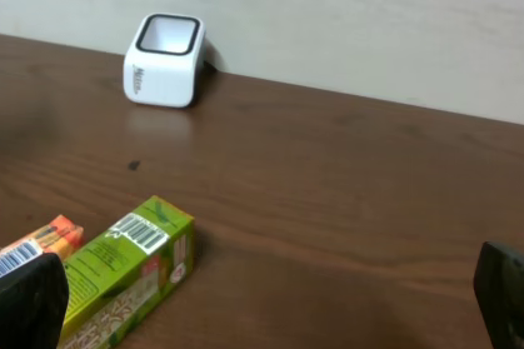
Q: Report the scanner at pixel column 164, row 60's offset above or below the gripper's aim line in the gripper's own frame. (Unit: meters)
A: In the gripper frame, the vertical correction needed to align with the scanner at pixel column 164, row 60 is 0.046 meters down.
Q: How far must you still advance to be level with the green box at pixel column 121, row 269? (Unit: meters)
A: Something like 0.097 meters.
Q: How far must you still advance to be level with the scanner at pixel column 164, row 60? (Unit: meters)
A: Something like 0.397 meters.
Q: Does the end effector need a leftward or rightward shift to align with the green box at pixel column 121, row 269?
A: For the green box at pixel column 121, row 269, it's left.
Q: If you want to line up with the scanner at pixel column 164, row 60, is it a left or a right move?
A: Hmm, left.
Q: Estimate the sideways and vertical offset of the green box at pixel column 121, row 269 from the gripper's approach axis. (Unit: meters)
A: You'd move 0.077 meters to the left and 0.086 meters down.
